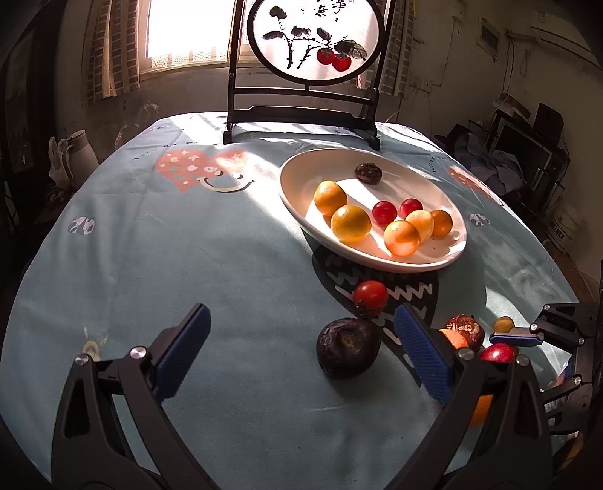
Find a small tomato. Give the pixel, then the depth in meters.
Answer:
[371,296], 0.174 meters

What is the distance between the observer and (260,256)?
0.714ft

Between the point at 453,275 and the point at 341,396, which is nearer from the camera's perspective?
the point at 341,396

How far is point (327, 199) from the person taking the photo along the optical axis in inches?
9.70

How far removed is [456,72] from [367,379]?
1.671m

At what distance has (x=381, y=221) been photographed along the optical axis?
0.263 m

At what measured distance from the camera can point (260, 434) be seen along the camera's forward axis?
0.106 meters

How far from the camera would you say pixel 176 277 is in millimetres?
184

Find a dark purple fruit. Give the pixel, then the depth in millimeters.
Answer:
(349,347), 141 millimeters

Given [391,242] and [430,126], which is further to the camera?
[430,126]

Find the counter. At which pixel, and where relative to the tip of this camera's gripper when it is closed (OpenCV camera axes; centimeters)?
[189,245], offset (-11.2, -2.9, 8.1)

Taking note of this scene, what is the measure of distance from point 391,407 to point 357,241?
15.7 cm

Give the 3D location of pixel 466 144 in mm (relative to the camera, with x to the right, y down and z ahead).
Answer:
(904, -517, 954)

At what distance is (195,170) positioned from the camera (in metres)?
0.313

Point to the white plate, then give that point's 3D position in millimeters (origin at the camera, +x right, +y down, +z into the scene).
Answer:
(302, 166), at (1, -104, 318)

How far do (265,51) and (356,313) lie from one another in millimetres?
536

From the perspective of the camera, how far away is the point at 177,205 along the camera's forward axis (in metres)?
0.250

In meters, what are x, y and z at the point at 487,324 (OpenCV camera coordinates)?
(0.205, 0.094, 0.181)

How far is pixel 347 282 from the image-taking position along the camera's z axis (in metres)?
0.212

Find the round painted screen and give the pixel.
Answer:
(317, 38)

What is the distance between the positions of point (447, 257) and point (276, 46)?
0.520 meters

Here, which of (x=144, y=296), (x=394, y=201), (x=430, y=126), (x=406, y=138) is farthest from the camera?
(x=430, y=126)
